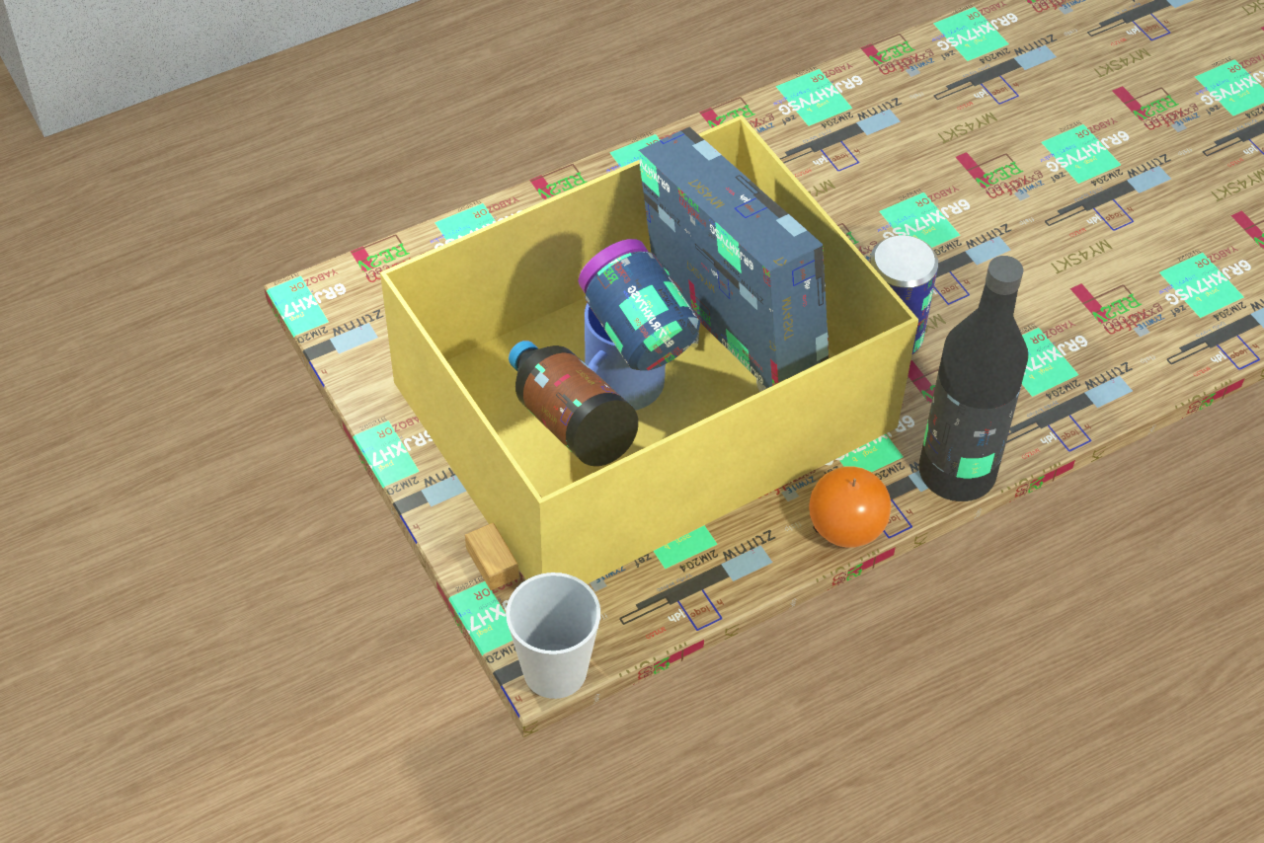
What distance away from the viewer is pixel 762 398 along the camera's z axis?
1.927 m

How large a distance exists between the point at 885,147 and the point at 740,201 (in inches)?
16.37

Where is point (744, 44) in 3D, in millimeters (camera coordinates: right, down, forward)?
(192, -645, 3682)

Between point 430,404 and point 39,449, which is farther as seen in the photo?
point 39,449

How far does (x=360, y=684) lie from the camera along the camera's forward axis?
2.942 m

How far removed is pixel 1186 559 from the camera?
3.080 metres

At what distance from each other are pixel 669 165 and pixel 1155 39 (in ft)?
2.375

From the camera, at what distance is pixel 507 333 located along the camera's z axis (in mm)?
2173

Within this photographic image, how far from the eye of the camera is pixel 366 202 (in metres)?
3.458

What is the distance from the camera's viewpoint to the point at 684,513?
2006 mm

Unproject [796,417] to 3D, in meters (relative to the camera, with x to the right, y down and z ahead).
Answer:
(0.152, -0.004, 1.986)

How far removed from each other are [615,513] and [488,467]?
12.4 cm

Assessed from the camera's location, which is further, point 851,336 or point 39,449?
point 39,449

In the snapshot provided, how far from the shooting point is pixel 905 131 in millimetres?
2349

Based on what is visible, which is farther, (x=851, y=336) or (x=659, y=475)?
(x=851, y=336)

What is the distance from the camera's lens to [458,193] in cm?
347.2

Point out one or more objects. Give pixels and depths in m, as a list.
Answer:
- cup [553, 626]: 1.942 m
- box [736, 258]: 1.949 m

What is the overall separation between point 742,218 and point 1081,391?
1.396 feet
